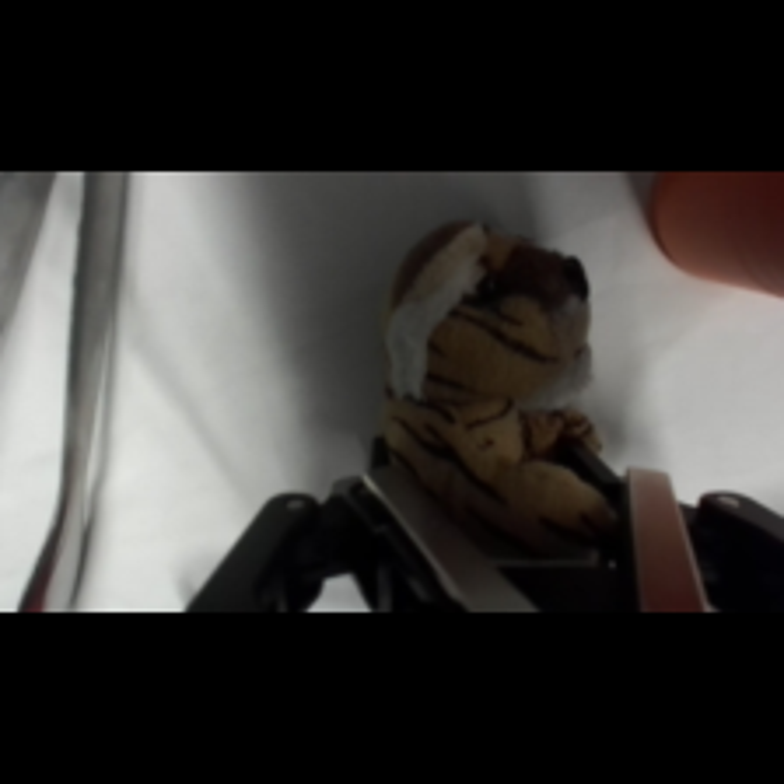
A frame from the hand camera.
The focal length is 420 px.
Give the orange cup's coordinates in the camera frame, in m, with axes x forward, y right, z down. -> [0.114, 0.090, -0.046]
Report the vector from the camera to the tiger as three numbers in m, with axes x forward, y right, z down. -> [0.104, 0.022, -0.016]
